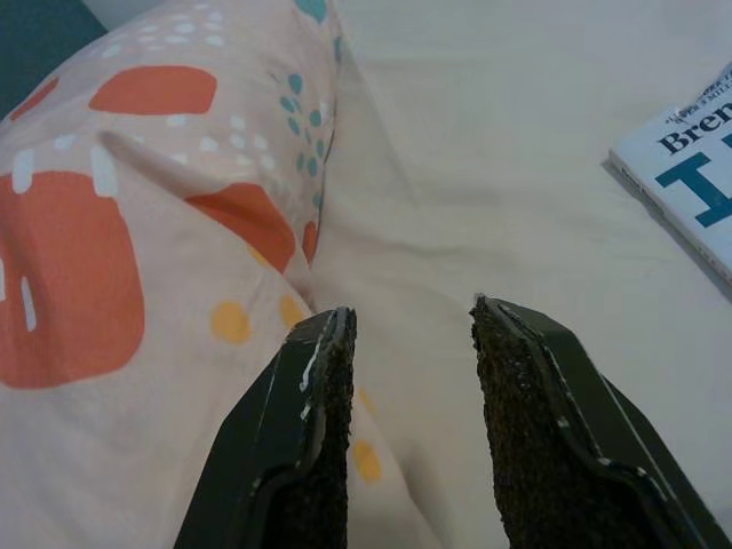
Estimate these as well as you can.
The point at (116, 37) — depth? Approximately 30.6 centimetres.
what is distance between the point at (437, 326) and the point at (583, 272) Roughly 8.3 centimetres in a straight line.
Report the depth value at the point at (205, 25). Around 32.1 centimetres.
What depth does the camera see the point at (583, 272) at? Maybe 23.9 centimetres.
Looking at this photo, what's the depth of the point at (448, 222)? It's roughly 29.9 centimetres from the lens.
